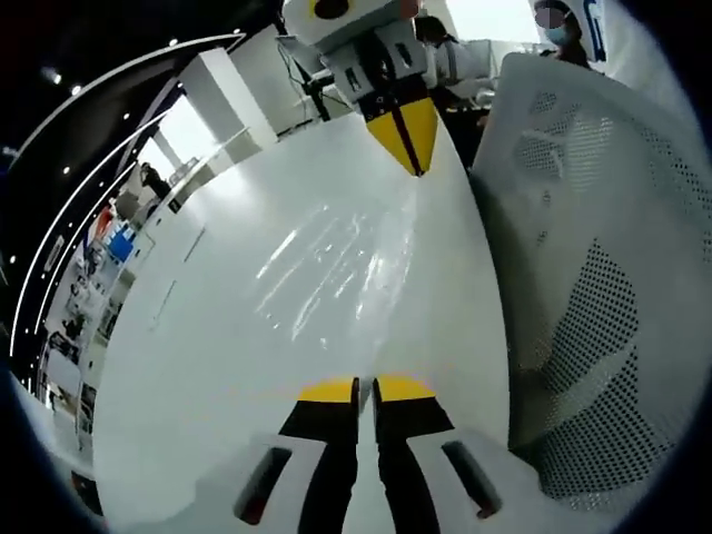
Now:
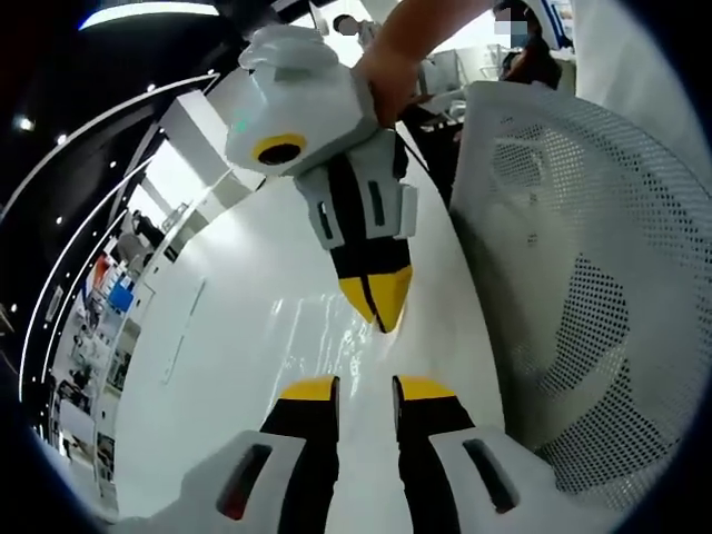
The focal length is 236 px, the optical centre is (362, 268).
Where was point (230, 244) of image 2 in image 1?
[235, 194]
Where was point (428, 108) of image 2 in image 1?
[455, 91]
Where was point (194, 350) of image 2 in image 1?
[181, 299]
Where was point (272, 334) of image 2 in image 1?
[263, 286]
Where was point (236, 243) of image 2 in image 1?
[241, 193]
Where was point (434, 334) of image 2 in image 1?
[442, 304]
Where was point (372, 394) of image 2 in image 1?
[364, 363]
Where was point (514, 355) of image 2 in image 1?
[526, 342]
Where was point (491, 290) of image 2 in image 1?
[508, 268]
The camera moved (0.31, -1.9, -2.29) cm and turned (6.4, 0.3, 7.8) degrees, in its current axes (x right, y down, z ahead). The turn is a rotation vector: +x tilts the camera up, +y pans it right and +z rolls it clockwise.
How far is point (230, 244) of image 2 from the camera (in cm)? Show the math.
Match in image 1: (235, 194)
Lens distortion: too large to triangulate
Depth by eye ≈ 58.0 cm
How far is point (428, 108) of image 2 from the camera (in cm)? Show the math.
Match in image 1: (455, 91)
Lens distortion: too large to triangulate
Depth by eye ≈ 142.5 cm
